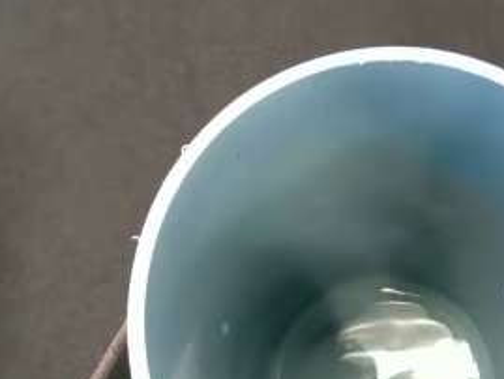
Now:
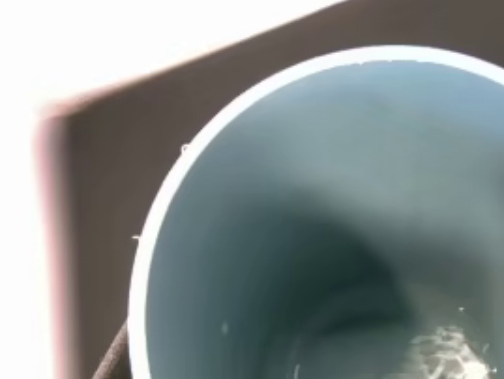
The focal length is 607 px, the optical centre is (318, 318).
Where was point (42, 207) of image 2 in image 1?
out of view
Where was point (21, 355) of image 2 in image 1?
out of view
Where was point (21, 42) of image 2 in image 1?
out of view
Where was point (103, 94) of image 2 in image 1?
out of view
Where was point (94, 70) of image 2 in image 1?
out of view
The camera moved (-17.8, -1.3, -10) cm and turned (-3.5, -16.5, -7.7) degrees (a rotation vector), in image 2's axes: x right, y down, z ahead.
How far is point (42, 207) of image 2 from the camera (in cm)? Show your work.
Same point in image 1: out of view, so can't triangulate
Depth by eye ≈ 45.4 cm
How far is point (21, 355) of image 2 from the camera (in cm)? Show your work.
Same point in image 1: out of view, so can't triangulate
Depth by eye ≈ 40.9 cm
